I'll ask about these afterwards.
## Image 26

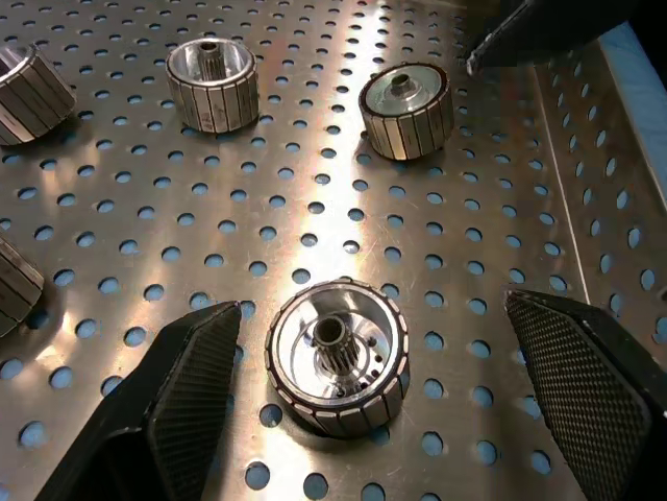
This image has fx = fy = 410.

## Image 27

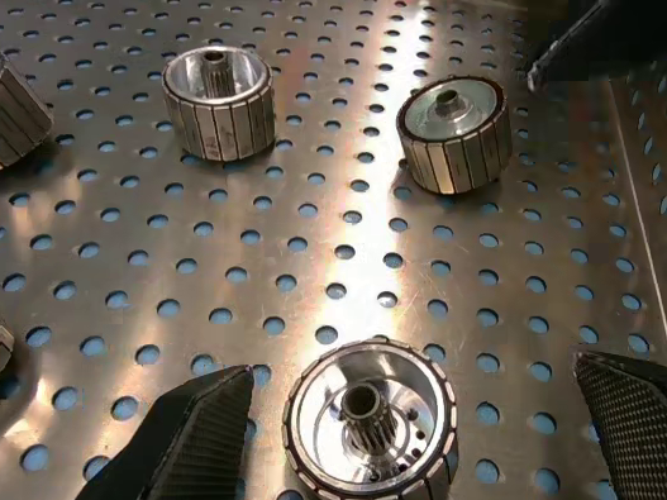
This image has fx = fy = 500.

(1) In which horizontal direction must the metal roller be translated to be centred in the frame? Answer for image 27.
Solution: right
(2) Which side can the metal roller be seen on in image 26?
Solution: left
